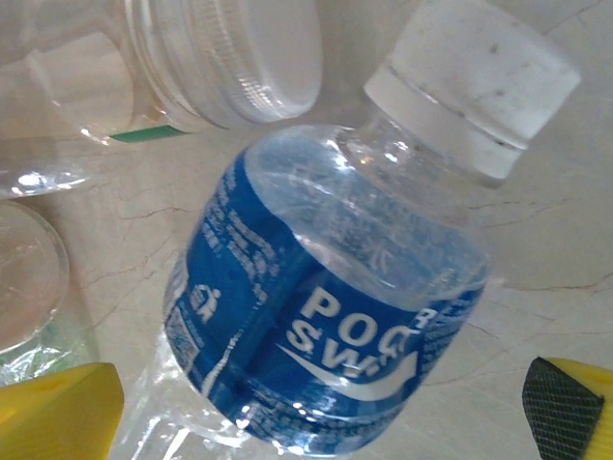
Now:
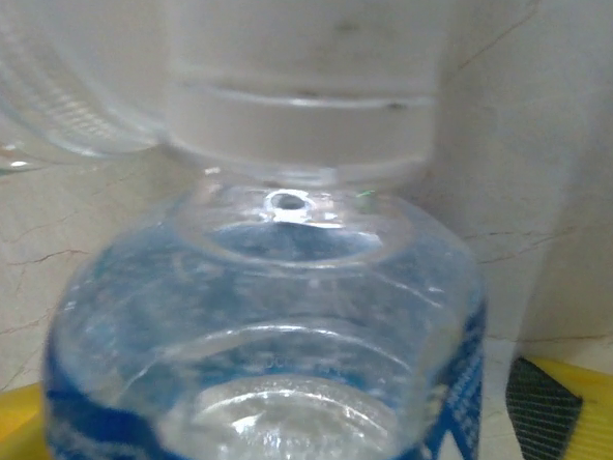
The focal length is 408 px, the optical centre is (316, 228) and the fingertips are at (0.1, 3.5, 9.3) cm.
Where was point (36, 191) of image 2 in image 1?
[154, 161]
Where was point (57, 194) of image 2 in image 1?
[170, 163]
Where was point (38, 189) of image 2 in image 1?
[156, 159]
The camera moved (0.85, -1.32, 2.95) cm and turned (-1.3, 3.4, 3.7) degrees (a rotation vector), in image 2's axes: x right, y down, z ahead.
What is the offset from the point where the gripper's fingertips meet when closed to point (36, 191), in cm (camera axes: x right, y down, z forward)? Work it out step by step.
In image 1: (154, 161)
Lens distortion: small
Corrected for the turn = (154, 161) rotated by (1.3, -3.4, -3.7) degrees = (120, 161)
Shift in x = 120 - 36 = 84 px
Pixels from centre = 120 - 316 = -196 px
Depth = (focal length * move right - pixels from centre * move ahead) / shift = (408 * 0.85 - (-196) * 2.95) / 84 = (346.8 - (-578.2)) / 84 = 925 / 84 = 11.0 cm
Right of the camera = (x - centre x) * depth / focal length = (36 - 316) * 11.0 / 408 = -7.5 cm
Down from the camera = (y - centre y) * depth / focal length = (191 - 228) * 11.0 / 408 = -1.0 cm
Offset = (right, down, depth) - fingertips = (-7.5, -1.0, 11.0) - (0.1, 3.5, 9.3) = (-7.6, -4.5, 1.7) cm
Would closing now pinch that exact spot? no
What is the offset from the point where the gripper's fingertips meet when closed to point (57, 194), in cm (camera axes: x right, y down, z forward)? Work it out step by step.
In image 1: (170, 163)
Lens distortion: small
Corrected for the turn = (170, 163) rotated by (1.3, -3.4, -3.7) degrees = (137, 162)
Shift in x = 137 - 57 = 80 px
Pixels from centre = 137 - 316 = -179 px
Depth = (focal length * move right - pixels from centre * move ahead) / shift = (408 * 0.85 - (-179) * 2.95) / 80 = (346.8 - (-528.05)) / 80 = 874.85 / 80 = 10.9 cm
Right of the camera = (x - centre x) * depth / focal length = (57 - 316) * 10.9 / 408 = -6.9 cm
Down from the camera = (y - centre y) * depth / focal length = (194 - 228) * 10.9 / 408 = -0.9 cm
Offset = (right, down, depth) - fingertips = (-6.9, -0.9, 10.9) - (0.1, 3.5, 9.3) = (-7.0, -4.4, 1.6) cm
Would closing now pinch that exact spot? no
